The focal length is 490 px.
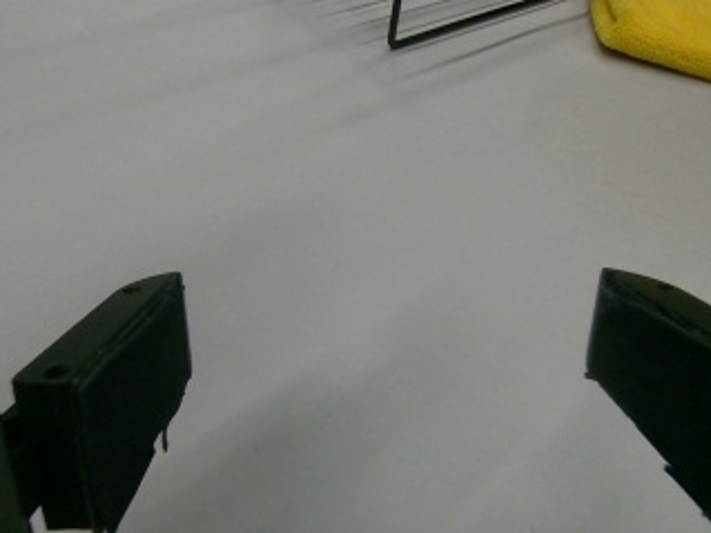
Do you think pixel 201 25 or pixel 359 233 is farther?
pixel 201 25

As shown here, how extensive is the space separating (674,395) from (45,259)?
0.570 ft

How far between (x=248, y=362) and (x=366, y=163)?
10.3cm

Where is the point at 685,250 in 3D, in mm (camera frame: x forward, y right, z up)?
(194, 130, 6)

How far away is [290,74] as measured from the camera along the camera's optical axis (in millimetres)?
242

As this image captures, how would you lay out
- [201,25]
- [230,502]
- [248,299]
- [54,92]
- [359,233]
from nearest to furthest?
[230,502], [248,299], [359,233], [54,92], [201,25]

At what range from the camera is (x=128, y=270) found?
15.7 cm

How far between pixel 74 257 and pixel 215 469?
8.8 centimetres

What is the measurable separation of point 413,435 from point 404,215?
8.6cm

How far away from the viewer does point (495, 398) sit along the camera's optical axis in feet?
0.475

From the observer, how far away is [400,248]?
0.584ft

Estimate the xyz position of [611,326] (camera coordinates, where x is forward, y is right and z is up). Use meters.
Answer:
(0.088, 0.046, -0.011)

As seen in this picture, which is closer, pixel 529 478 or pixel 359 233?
pixel 529 478

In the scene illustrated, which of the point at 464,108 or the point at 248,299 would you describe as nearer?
the point at 248,299

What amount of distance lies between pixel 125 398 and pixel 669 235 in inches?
8.24

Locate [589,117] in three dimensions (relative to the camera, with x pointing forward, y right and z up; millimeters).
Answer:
(249, 119, 76)

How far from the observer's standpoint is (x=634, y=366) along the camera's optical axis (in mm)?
84

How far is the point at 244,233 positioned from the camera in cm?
17.4

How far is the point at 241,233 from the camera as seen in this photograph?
174 millimetres

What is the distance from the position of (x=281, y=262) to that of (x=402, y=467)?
0.077m

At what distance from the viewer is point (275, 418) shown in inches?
5.25

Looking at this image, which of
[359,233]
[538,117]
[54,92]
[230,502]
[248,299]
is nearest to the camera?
[230,502]

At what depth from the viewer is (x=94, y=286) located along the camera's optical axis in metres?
0.152
